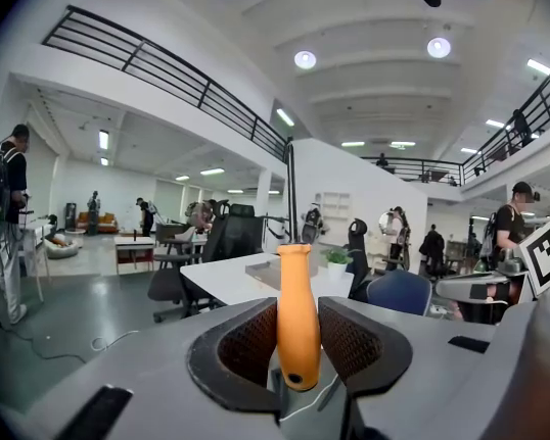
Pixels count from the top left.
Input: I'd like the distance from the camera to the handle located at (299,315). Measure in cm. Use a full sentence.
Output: The distance between the lens and the handle located at (299,315) is 8.4 cm.
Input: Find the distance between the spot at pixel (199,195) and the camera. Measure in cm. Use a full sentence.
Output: From the viewpoint of this photo, the spot at pixel (199,195) is 690.9 cm away.
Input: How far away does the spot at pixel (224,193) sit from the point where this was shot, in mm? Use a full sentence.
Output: The spot at pixel (224,193) appears at a camera distance of 7376 mm.
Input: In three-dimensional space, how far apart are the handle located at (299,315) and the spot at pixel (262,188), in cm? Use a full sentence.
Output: The distance from the handle located at (299,315) to the spot at pixel (262,188) is 408.7 cm.
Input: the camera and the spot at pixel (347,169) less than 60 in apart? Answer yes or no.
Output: no
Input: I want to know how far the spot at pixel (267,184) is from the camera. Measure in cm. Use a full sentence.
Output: The camera sees the spot at pixel (267,184) at a depth of 410.2 cm.
